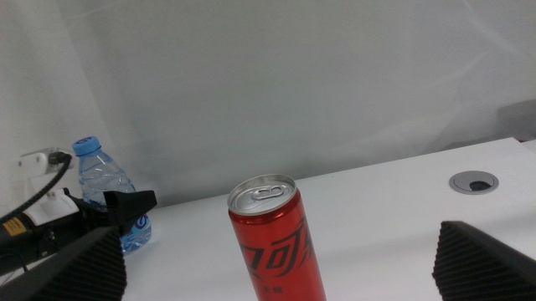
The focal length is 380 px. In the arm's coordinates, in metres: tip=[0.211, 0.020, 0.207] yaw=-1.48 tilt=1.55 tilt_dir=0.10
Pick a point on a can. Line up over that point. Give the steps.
Can: pixel (277, 238)
Spot straight below the gripper: below the image
Error right in the image ≈ -0.017 m
Error up in the image ≈ 0.122 m
Image right, in the arm's axes = (cos(yaw), sin(yaw)) = (cos(-1.48), sin(-1.48)) = (0.091, -0.996)
Image up, in the arm's axes = (-sin(yaw), cos(yaw)) = (0.996, 0.091)
Move = error right × image right + error up × image up = -0.017 × (0.091, -0.996) + 0.122 × (0.996, 0.091) = (0.120, 0.028) m
Goal = tip + move = (0.211, 0.020) + (0.120, 0.028) = (0.331, 0.048) m
Length of the move = √(0.120² + 0.028²) = 0.123 m
Lined up to begin with (within 0.02 m)? 0.123 ≥ 0.02, so no
